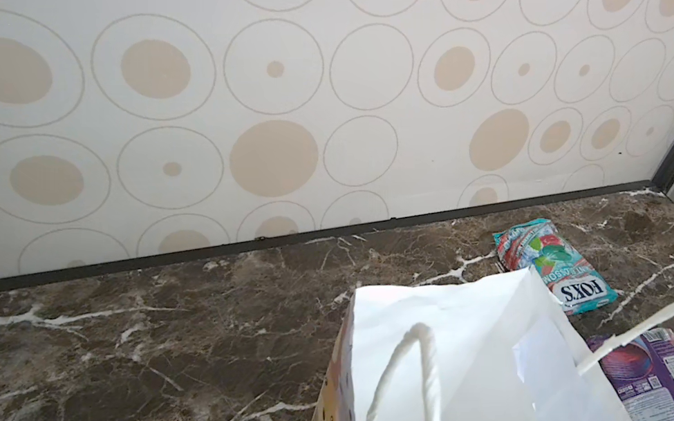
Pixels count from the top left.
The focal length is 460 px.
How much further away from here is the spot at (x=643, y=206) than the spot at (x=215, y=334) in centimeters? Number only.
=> 21.9
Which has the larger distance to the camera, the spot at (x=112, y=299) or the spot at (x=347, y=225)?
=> spot at (x=347, y=225)
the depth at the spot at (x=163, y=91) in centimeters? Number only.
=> 50.9
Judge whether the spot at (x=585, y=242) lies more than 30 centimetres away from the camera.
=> yes
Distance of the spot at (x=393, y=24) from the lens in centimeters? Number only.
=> 51.9
